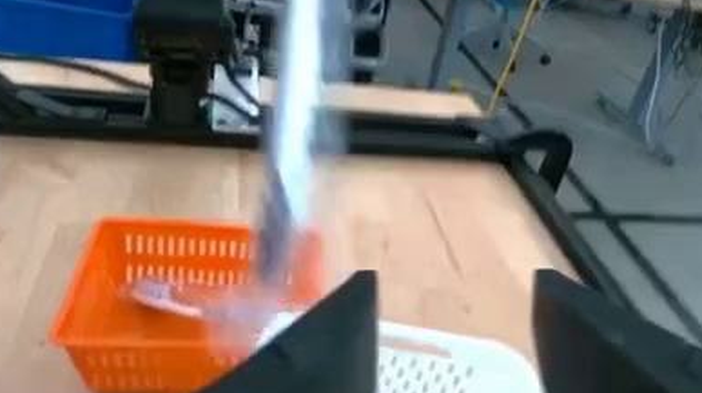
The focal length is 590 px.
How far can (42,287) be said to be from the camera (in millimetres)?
425

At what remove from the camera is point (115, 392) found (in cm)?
36.2

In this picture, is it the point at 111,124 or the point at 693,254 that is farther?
the point at 693,254

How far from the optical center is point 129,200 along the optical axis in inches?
20.47

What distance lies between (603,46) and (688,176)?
5.888ft

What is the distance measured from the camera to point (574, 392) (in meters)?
0.083

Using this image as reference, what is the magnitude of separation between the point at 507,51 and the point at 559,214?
3278 millimetres

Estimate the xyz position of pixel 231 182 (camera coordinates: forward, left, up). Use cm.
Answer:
(56.6, 11.2, 1.4)

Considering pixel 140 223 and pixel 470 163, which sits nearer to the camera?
pixel 140 223

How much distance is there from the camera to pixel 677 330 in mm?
1765

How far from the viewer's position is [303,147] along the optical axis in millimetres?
132

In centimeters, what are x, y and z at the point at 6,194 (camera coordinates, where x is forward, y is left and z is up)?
(50.2, 28.2, 0.2)

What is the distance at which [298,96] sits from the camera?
0.131 m

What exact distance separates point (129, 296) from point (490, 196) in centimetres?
37.1

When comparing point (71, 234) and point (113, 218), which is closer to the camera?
point (113, 218)

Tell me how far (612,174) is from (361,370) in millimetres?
2712

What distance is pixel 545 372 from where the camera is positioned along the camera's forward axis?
0.310 feet

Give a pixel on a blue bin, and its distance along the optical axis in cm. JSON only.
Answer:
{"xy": [51, 6], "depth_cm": 197.4}
